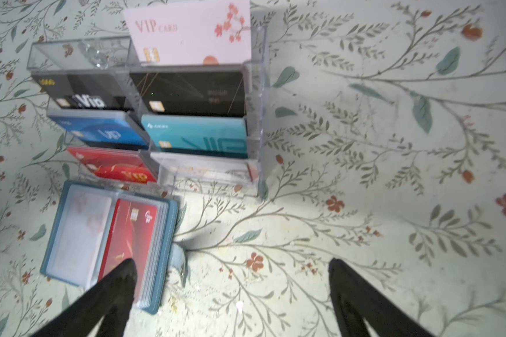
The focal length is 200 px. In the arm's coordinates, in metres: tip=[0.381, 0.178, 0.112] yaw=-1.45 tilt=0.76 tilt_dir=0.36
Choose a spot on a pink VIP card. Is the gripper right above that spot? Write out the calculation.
Pink VIP card: pixel (194, 33)
Spot straight below the gripper: (254, 242)
Gap right in the image ≈ -0.024 m
Gap up in the image ≈ 0.134 m
Image right, in the arm's axes = (cos(yaw), sin(yaw)) = (cos(-1.45), sin(-1.45)) = (0.121, -0.993)
Image up, in the arm's axes = (-sin(yaw), cos(yaw)) = (0.993, 0.121)
Move = gap right × image right + gap up × image up = -0.024 × (0.121, -0.993) + 0.134 × (0.993, 0.121) = (0.130, 0.040) m
New position = tip + move = (0.381, 0.178) + (0.130, 0.040) = (0.511, 0.218) m
Distance to move = √(0.130² + 0.040²) = 0.136 m
Lined up (within 0.02 m)? 0.136 ≥ 0.02, so no
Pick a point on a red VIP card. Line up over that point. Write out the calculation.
Red VIP card: pixel (130, 236)
Spot straight below the gripper: (254, 242)
Gap right in the image ≈ -0.126 m
Gap up in the image ≈ 0.004 m
Image right, in the arm's axes = (cos(yaw), sin(yaw)) = (cos(-1.45), sin(-1.45)) = (0.121, -0.993)
Image up, in the arm's axes = (-sin(yaw), cos(yaw)) = (0.993, 0.121)
Move = gap right × image right + gap up × image up = -0.126 × (0.121, -0.993) + 0.004 × (0.993, 0.121) = (-0.011, 0.126) m
New position = tip + move = (0.381, 0.178) + (-0.011, 0.126) = (0.370, 0.304) m
Distance to move = √((-0.011)² + 0.126²) = 0.126 m
Already lined up (within 0.02 m)? 0.126 ≥ 0.02, so no
